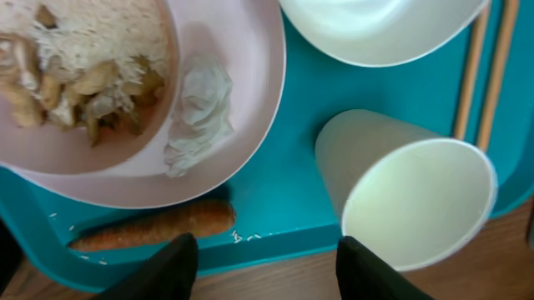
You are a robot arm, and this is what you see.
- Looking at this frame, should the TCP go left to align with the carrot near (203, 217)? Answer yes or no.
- yes
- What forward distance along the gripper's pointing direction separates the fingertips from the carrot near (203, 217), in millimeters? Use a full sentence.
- In the pointing direction, the distance still to close between the jaws and the carrot near (203, 217) is 77 mm.
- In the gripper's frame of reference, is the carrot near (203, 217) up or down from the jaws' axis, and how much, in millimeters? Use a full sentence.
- The gripper's vertical error to the carrot near (203, 217), expressed in its own frame, is 52 mm down.
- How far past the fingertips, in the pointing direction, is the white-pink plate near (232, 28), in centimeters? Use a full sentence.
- The approach-axis offset between the TCP and the white-pink plate near (232, 28) is 10.8 cm.
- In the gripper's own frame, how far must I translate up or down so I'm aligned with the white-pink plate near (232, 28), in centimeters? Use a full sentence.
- For the arm to point straight at the white-pink plate near (232, 28), its up/down shift in the gripper's frame is 6.7 cm up.
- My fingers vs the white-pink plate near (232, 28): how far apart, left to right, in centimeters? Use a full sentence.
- In the left-right direction, the white-pink plate near (232, 28) is displaced from the claw by 2.1 cm to the left.
